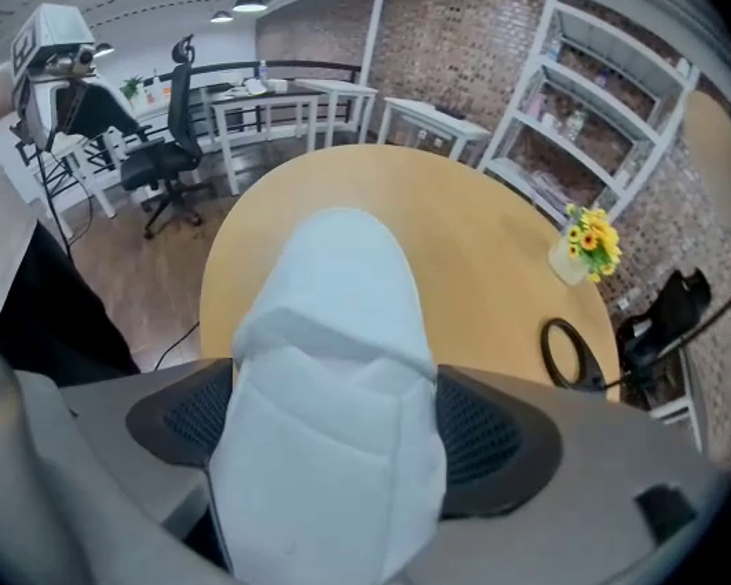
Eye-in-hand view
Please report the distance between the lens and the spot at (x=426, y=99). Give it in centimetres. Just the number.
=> 184.2
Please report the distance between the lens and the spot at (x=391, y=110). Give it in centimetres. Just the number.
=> 148.3
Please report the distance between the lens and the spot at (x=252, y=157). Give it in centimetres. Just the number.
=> 180.2
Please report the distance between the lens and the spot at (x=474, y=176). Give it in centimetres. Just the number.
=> 64.2
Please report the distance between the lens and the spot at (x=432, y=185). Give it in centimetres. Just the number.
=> 53.1
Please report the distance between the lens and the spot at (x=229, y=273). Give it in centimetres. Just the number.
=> 26.1
